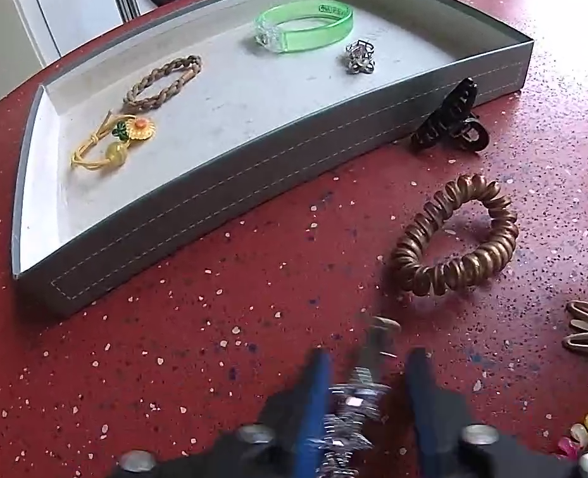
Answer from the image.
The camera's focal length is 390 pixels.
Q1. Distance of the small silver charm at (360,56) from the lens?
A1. 222 millimetres

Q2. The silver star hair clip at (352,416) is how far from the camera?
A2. 109 millimetres

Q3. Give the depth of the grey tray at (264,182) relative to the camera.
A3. 165 millimetres

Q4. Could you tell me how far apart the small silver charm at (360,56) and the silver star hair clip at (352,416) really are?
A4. 203 millimetres

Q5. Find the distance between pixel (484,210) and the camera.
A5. 154 millimetres

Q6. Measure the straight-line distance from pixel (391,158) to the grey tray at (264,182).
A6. 62 millimetres

